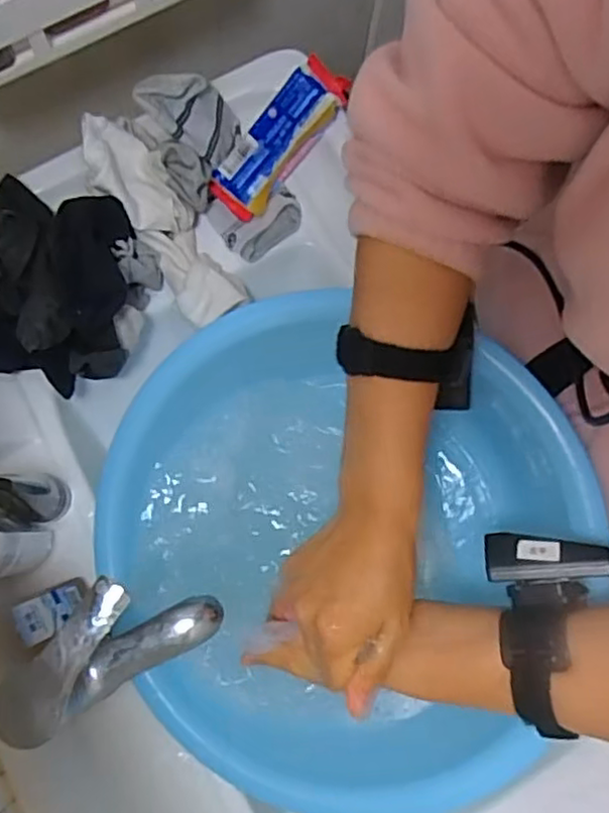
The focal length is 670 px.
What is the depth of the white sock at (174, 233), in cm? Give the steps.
Edges: (87, 113), (226, 313)
Actual span ≈ 20.9 cm
Span in pixels = √((226 - 87)² + (313 - 113)²) = 244 px
Depth = focal length × actual span / span in pixels = 670 × 20.9 / 244 = 57.4 cm
